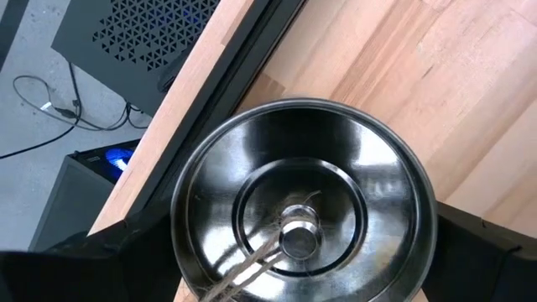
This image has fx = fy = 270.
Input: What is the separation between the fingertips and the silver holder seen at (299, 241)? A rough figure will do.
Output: Around 3 centimetres, I'd say.
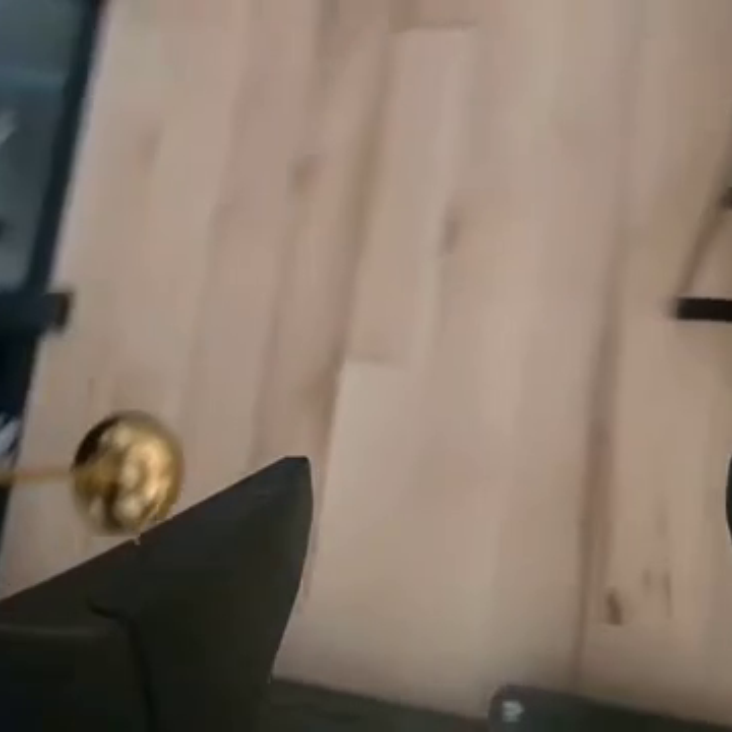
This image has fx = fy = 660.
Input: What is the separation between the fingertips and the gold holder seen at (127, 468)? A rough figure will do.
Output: Around 34 centimetres, I'd say.
